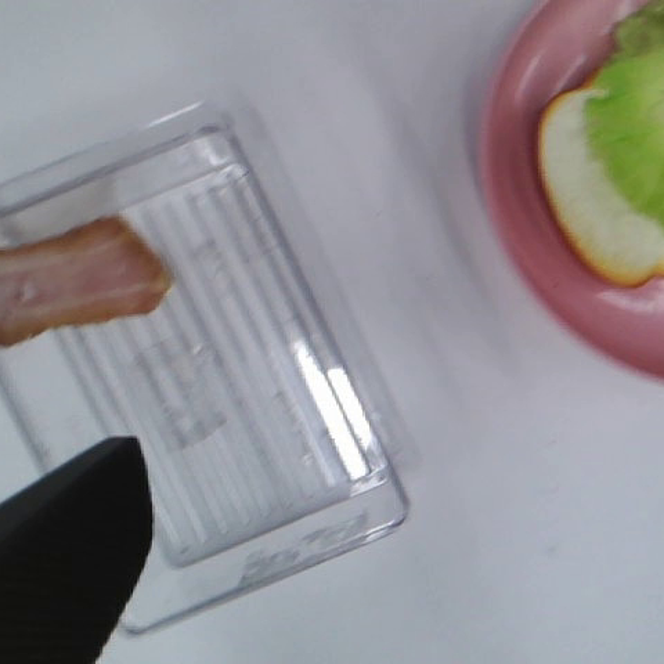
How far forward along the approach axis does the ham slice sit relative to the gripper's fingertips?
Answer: 0.210 metres
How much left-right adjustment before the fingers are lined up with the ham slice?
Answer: 0.152 metres to the left
